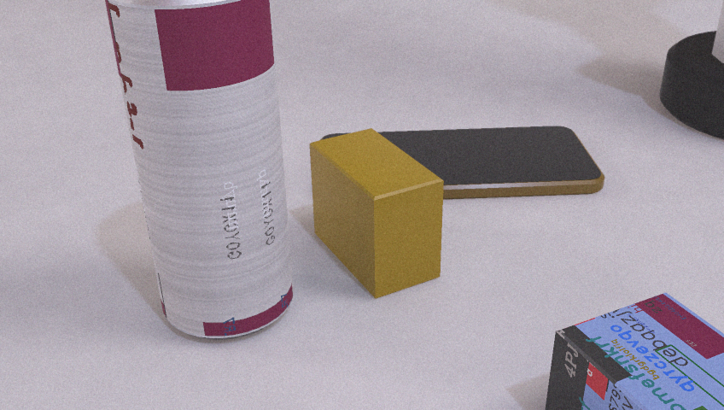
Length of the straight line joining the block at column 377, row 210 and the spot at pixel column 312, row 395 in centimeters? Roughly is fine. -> 7 cm
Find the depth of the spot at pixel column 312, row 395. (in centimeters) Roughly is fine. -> 27 cm
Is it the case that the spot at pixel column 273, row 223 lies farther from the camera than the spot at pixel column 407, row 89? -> No
